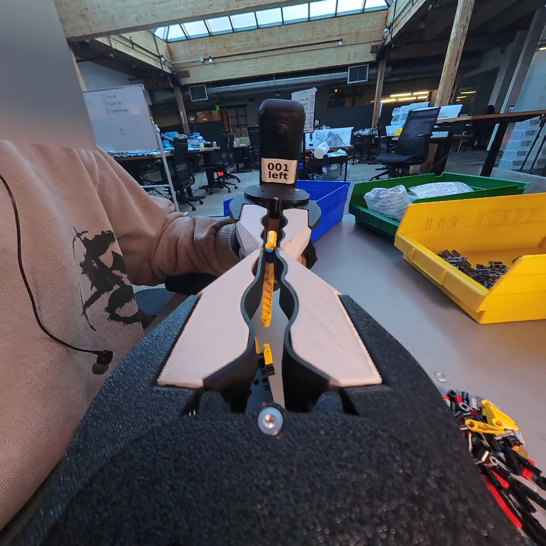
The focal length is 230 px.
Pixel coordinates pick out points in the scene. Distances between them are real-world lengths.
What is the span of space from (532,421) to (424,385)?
0.782ft

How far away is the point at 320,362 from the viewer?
0.226ft

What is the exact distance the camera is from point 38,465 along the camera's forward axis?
0.16m

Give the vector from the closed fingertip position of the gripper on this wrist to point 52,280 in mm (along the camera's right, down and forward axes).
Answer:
(-191, 21, 46)

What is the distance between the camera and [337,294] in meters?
0.10

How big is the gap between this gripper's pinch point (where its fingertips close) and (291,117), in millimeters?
147

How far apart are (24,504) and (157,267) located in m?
0.28

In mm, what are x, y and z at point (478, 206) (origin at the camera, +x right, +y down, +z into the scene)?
(365, -119, 407)

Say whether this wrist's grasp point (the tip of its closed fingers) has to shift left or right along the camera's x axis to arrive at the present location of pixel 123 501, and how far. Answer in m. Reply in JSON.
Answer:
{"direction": "left", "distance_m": 0.026}

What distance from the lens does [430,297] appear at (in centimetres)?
34.0

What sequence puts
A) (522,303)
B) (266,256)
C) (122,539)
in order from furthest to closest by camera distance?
(522,303) → (266,256) → (122,539)

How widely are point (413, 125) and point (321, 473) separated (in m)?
4.34

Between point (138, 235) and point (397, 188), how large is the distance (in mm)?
494

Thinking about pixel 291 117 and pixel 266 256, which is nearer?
pixel 266 256

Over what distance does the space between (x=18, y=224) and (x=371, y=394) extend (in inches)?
10.76

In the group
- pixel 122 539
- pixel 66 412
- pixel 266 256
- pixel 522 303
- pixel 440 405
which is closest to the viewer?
pixel 122 539

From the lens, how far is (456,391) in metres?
0.22

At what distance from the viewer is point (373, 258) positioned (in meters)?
0.46

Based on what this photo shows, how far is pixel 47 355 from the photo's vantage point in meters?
0.18

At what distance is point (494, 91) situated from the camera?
487.2cm

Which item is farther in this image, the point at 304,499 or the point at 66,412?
the point at 66,412

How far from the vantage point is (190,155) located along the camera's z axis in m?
4.32

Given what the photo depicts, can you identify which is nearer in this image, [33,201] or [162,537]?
[162,537]

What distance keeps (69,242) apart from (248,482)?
27.5 cm

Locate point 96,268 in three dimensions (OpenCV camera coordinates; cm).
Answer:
(-19.6, -0.5, 25.5)

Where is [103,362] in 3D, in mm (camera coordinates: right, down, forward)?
(-159, 84, 215)

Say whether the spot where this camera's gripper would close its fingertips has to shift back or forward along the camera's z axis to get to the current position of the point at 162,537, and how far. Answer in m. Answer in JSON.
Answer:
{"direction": "back", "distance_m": 0.116}
